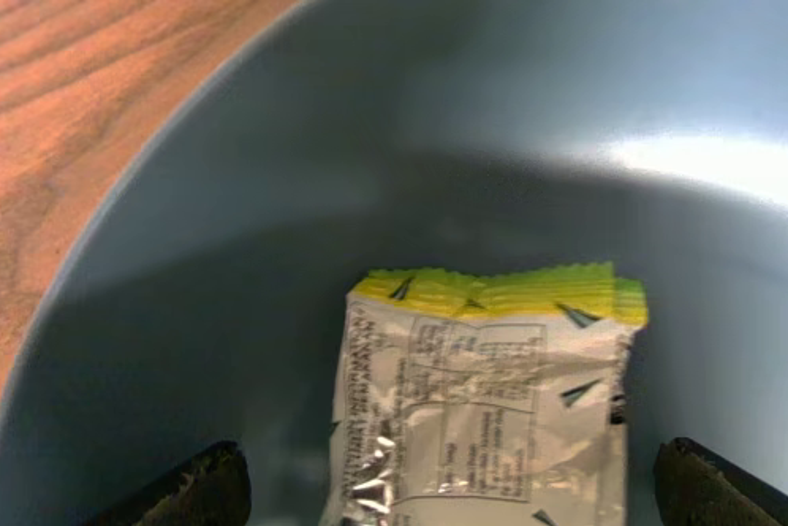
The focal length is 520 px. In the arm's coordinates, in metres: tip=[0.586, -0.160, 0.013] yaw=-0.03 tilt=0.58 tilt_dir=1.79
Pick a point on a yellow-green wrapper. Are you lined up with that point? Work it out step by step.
Yellow-green wrapper: at (483, 414)
Where the gripper would land: (443, 468)
Error right in the picture ≈ 0.008 m
Error up in the picture ≈ 0.011 m
Picture right, in the arm's axes = (cos(yaw), sin(yaw)) = (cos(-0.03), sin(-0.03)) = (1.000, -0.030)
Picture up, in the arm's axes = (-sin(yaw), cos(yaw)) = (0.030, 1.000)
Move = error right × picture right + error up × picture up = 0.008 × (1.000, -0.030) + 0.011 × (0.030, 1.000) = (0.008, 0.011) m
New position = tip + move = (0.586, -0.160) + (0.008, 0.011) = (0.594, -0.149) m
Distance to move = √(0.008² + 0.011²) = 0.014 m
Lined up (within 0.02 m)? 0.014 < 0.02, so yes
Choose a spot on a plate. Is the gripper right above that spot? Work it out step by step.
Plate: at (761, 285)
Where the gripper would land: (443, 468)
Error right in the picture ≈ 0.059 m
Error up in the picture ≈ 0.034 m
Picture right, in the arm's axes = (cos(yaw), sin(yaw)) = (cos(-0.03), sin(-0.03)) = (1.000, -0.030)
Picture up, in the arm's axes = (-sin(yaw), cos(yaw)) = (0.030, 1.000)
Move = error right × picture right + error up × picture up = 0.059 × (1.000, -0.030) + 0.034 × (0.030, 1.000) = (0.060, 0.032) m
New position = tip + move = (0.586, -0.160) + (0.060, 0.032) = (0.646, -0.128) m
Distance to move = √(0.060² + 0.032²) = 0.068 m
Lined up (within 0.02 m)? 0.068 ≥ 0.02, so no
